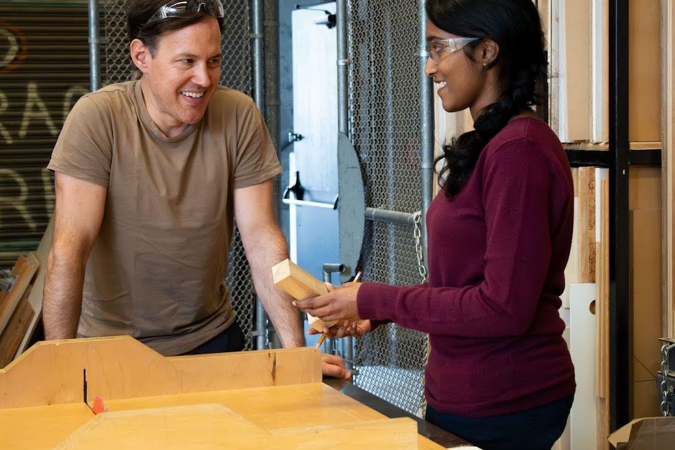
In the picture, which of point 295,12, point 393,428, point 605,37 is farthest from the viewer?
point 295,12

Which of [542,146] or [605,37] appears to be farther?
[605,37]

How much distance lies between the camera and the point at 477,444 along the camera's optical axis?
2148 mm

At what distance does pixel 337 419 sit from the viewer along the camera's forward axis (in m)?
1.97

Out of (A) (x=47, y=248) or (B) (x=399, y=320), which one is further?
(A) (x=47, y=248)

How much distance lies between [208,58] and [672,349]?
2.47 meters

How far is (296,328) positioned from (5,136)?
380cm

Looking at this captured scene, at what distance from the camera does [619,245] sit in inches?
159

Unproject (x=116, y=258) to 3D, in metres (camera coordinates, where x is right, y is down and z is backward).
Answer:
(-0.70, 0.11, -2.75)

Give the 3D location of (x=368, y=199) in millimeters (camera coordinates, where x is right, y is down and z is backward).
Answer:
(181, -148, -5143)

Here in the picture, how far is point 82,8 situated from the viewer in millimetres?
5730

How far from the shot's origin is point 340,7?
508 centimetres

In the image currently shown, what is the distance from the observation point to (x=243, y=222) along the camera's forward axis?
293cm

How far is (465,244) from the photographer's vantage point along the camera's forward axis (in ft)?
7.03

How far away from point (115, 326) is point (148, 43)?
0.90 meters

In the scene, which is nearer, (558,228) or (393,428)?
(393,428)

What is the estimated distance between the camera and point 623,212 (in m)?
4.05

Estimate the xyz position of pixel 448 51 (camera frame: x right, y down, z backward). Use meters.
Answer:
(0.28, -0.44, -2.23)

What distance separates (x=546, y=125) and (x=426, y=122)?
223 centimetres

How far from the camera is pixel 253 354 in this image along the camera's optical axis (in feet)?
7.35

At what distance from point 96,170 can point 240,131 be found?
20.1 inches

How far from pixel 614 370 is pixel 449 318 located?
7.46ft

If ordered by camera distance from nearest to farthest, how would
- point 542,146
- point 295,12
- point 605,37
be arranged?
point 542,146
point 605,37
point 295,12
